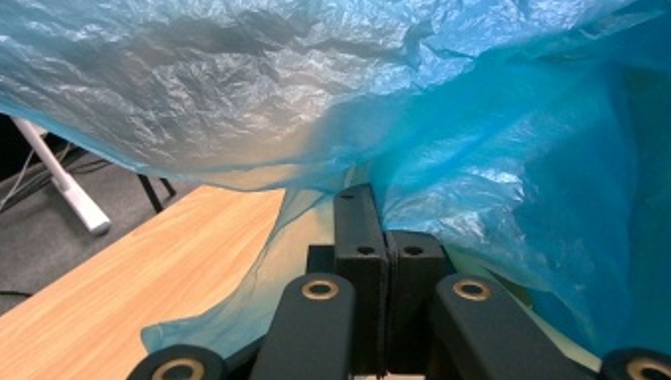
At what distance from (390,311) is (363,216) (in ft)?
0.076

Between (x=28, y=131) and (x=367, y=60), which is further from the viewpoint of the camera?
(x=28, y=131)

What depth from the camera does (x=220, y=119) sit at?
115 millimetres

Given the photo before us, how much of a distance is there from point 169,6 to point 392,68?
0.057 meters

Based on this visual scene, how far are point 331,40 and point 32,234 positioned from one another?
1.787 meters

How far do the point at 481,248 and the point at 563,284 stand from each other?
0.077ft

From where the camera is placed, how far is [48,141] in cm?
177.7

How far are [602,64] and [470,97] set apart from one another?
3.1cm

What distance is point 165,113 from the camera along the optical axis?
11.4cm

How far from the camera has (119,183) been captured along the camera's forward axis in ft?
5.511

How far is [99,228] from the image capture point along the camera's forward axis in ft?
4.735

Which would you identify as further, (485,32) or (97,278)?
(97,278)

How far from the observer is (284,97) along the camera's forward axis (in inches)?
4.53

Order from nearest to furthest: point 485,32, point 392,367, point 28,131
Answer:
point 392,367, point 485,32, point 28,131

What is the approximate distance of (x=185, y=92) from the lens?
113 millimetres

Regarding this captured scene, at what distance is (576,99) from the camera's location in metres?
0.101

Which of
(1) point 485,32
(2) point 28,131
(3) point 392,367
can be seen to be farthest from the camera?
(2) point 28,131

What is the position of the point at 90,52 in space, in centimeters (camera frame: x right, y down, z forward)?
(-6.0, -3.3, 10.5)

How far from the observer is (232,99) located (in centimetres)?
11.5

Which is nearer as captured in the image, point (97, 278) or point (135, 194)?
point (97, 278)

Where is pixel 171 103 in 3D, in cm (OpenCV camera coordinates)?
(-4.3, -2.3, 11.3)

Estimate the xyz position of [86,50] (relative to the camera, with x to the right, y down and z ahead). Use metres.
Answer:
(-0.061, -0.034, 0.104)

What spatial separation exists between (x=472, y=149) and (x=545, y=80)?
25 mm
